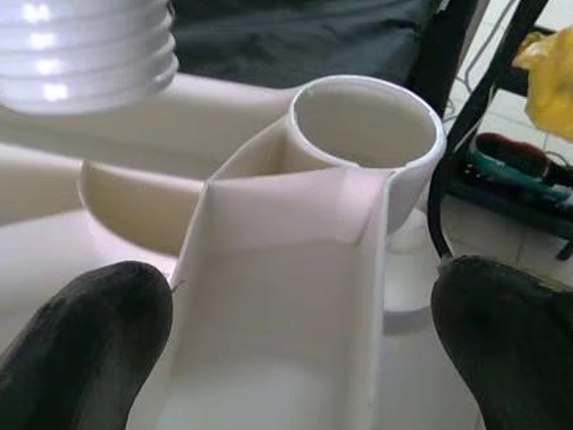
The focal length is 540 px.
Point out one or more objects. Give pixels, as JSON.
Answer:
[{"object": "empty round corner socket", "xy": [364, 136]}]

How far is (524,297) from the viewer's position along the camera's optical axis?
79 mm

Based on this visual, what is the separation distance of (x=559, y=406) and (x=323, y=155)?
14.7 centimetres

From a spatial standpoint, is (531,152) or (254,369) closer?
(254,369)

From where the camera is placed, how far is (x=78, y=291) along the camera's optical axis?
78 mm

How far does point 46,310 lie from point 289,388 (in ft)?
0.338

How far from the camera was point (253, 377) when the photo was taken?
0.538 ft

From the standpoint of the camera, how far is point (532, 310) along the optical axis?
7.5 centimetres

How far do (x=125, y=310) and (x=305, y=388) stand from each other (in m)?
0.095

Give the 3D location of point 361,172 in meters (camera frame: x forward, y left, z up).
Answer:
(0.195, -0.027, 0.015)

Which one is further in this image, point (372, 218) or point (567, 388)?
point (372, 218)

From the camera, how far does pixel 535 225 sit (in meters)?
0.946

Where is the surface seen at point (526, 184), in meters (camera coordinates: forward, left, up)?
(0.939, -0.405, 0.050)

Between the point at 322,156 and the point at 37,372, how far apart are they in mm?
156

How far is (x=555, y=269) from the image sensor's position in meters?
0.922

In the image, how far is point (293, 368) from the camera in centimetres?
16.7

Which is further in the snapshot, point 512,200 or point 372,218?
point 512,200

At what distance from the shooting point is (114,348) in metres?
0.074
